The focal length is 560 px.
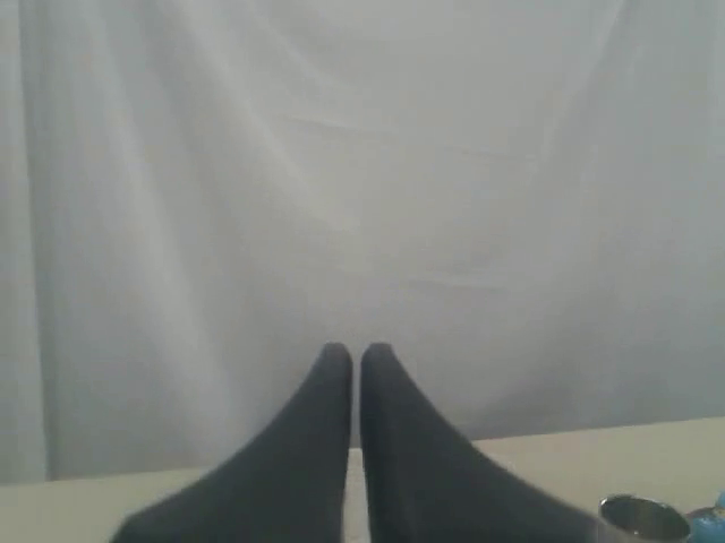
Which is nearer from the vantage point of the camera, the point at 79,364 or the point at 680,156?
the point at 79,364

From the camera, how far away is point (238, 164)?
78.6cm

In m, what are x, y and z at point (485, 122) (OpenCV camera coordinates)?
(0.199, -0.198, 0.891)

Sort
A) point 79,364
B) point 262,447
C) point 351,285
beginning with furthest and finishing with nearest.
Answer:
point 351,285, point 79,364, point 262,447

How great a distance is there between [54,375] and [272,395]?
11.12 inches

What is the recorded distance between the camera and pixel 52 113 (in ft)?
2.289

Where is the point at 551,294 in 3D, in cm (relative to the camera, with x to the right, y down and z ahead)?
(31.9, 8.1, 93.7)

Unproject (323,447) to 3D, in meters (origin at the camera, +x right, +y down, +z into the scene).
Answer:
(-0.005, 0.027, 0.075)

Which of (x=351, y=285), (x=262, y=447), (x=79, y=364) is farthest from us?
(x=351, y=285)

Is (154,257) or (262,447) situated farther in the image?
(154,257)

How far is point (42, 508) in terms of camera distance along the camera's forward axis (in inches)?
23.81

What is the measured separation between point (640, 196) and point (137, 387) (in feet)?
2.751

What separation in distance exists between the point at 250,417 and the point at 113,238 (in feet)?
1.029

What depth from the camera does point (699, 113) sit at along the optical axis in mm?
954

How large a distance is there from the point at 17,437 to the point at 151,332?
0.191 m

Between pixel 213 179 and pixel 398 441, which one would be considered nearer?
pixel 398 441

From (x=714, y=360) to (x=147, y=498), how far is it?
0.953 m

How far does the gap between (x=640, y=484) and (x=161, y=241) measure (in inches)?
26.14

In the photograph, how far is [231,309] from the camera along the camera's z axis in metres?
0.793

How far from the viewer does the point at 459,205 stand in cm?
89.2

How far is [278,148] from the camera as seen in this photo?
818 millimetres

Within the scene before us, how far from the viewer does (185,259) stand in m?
0.766

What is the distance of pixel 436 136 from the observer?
0.878m
